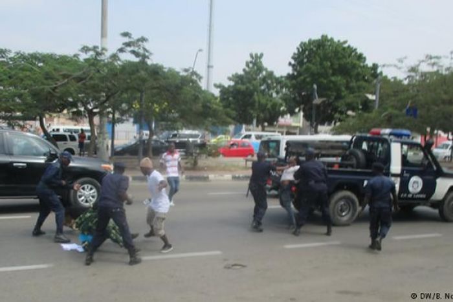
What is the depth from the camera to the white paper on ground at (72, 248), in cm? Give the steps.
Edge pixels: (60, 245), (83, 248)
Physical size across the view ≈ 35.7 cm
Size in the image = √((83 - 60)² + (248 - 245)²) = 23 px
Focal length ≈ 480 px
Distance = focal length × physical size / size in the image = 480 × 35.7 / 23 = 745.0 cm
